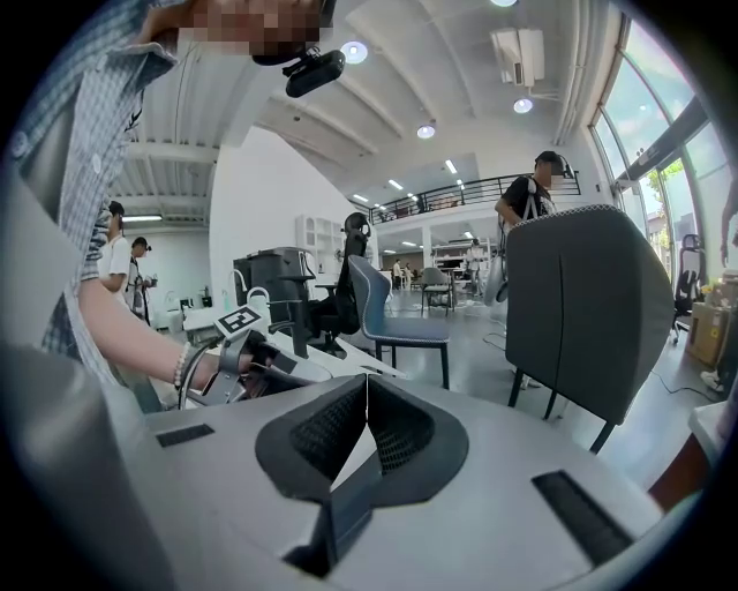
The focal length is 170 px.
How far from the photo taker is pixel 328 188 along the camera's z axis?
339.6 cm

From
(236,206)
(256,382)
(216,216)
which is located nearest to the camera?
(256,382)

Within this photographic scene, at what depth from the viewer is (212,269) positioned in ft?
4.70

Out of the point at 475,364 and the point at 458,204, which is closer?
the point at 475,364

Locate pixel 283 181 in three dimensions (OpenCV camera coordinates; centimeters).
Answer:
(-148.5, -188.7, 253.8)

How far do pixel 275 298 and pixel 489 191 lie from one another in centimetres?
592.4

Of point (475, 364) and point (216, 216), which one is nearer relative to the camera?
point (475, 364)

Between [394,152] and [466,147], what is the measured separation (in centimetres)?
255.7

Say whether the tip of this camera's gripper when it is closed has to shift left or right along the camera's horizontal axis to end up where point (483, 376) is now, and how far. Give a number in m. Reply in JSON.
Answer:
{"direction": "right", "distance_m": 0.799}

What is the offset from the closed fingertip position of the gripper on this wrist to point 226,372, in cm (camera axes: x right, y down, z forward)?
(-16.5, 4.5, 5.8)

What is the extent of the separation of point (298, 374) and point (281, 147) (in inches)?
152.22

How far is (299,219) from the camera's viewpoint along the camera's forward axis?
2.92 m

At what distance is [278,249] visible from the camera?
5.368 feet

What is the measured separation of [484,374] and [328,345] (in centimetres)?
118.9

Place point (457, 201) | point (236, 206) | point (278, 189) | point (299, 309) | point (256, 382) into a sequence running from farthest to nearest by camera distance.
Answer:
point (457, 201)
point (278, 189)
point (236, 206)
point (299, 309)
point (256, 382)

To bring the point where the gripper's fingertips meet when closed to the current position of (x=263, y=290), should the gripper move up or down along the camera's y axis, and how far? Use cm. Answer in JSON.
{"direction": "up", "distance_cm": 5.7}

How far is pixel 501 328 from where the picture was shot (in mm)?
1771

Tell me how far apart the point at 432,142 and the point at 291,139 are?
4.76 meters

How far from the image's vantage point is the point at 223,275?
1529 mm

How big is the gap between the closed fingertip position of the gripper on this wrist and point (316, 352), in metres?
0.46

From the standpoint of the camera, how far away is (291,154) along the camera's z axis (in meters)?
2.63

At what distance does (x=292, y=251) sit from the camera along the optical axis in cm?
173.5

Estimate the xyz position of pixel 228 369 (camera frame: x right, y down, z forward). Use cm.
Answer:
(-16.8, 9.4, 16.5)

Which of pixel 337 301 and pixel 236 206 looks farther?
pixel 236 206

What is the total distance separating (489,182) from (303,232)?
212.22 inches

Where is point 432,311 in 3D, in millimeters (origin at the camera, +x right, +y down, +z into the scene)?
(1140, 354, 3004)

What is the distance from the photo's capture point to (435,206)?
5.35 meters
